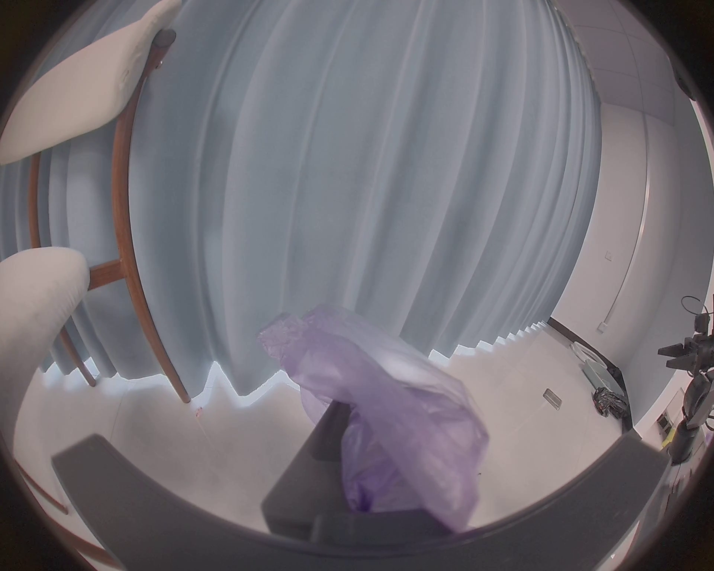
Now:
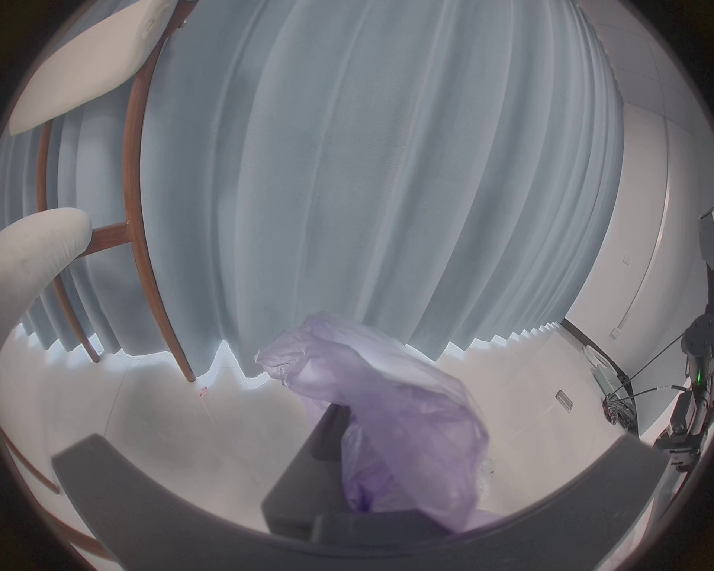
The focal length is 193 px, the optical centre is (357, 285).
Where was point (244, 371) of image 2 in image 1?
[237, 390]
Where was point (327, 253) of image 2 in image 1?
[308, 278]
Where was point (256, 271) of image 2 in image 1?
[243, 299]
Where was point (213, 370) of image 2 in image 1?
[207, 391]
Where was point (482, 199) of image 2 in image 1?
[455, 216]
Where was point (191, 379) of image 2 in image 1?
[186, 400]
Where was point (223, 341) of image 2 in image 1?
[215, 363]
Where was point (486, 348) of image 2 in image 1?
[472, 354]
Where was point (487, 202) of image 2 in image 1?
[459, 219]
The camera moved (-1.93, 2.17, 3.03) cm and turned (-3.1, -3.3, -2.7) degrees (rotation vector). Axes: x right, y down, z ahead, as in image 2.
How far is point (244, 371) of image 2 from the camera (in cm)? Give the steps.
Same point in image 1: (237, 390)
Lens distortion: too large to triangulate
Estimated depth ≈ 40.3 cm
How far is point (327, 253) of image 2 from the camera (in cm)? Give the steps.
Same point in image 1: (308, 278)
Lens distortion: small
Corrected for the turn = (308, 278) rotated by (3.1, 3.3, 2.7) degrees = (320, 266)
Disparity in y = 266 - 253 = 13 px
Pixels from centre = 266 - 285 = -19 px
Depth = (focal length * move down - pixels from centre * move ahead) / disparity = (193 * 2.17 - (-19) * 3.03) / 13 = (418.81 - (-57.57)) / 13 = 476.38 / 13 = 36.6 cm
